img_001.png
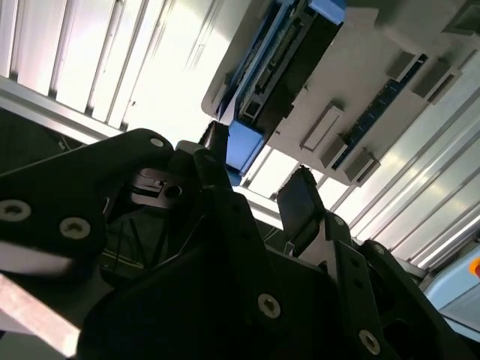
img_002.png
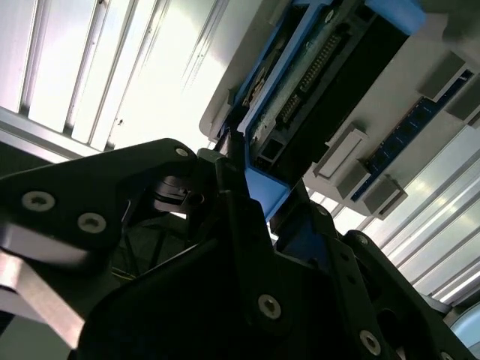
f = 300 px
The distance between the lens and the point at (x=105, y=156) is 9 cm.
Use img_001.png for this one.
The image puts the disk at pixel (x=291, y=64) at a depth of 15 cm.
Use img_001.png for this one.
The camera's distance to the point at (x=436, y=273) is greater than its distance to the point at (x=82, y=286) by 38 cm.
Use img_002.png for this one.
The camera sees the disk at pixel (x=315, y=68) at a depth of 10 cm.
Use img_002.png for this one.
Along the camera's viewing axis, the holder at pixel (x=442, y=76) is 23 cm out.
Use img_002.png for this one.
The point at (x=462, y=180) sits 30 cm from the camera.
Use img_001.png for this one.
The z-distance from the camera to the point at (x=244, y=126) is 17 cm.
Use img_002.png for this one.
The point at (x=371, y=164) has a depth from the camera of 28 cm.
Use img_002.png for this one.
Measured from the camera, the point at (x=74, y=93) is 26 cm away.
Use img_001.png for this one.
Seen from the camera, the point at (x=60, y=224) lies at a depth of 6 cm.
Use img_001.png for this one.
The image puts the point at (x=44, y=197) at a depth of 7 cm.
